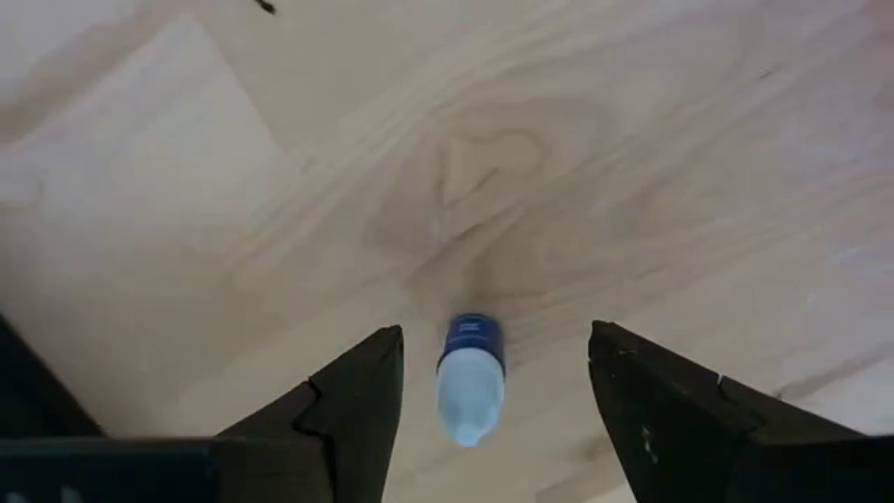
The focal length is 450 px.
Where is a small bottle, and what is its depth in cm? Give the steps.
Location: (471, 377)
Opposite edges: (436, 380), (504, 380)
Apparent size = 504 - 436 = 68 px
Actual size ≈ 1.8 cm
Depth = focal length × actual size / apparent size = 450 × 1.8 / 68 = 11.9 cm
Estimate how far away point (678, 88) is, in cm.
12.0
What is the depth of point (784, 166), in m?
0.124
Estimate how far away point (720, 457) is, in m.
0.061
